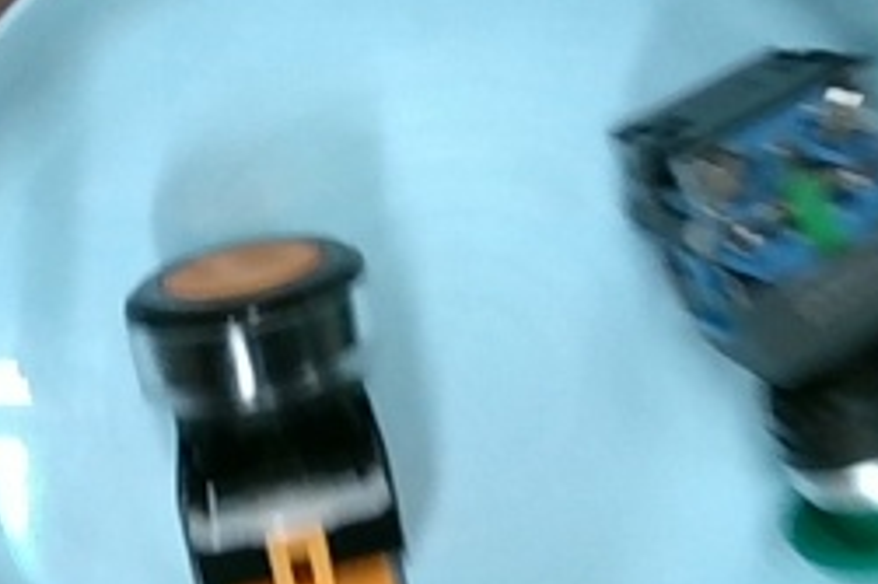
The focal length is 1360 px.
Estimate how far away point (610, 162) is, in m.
0.220
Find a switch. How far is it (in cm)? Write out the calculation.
Pixel: (271, 487)
Endpoints: (178, 512), (389, 460)
Size in the image = √((389 − 178)² + (512 − 460)²) = 217 px
Actual size ≈ 3.0 cm
Depth = focal length × actual size / size in the image = 1360 × 3.0 / 217 = 18.8 cm
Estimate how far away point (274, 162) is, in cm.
21.2
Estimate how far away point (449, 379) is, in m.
0.224
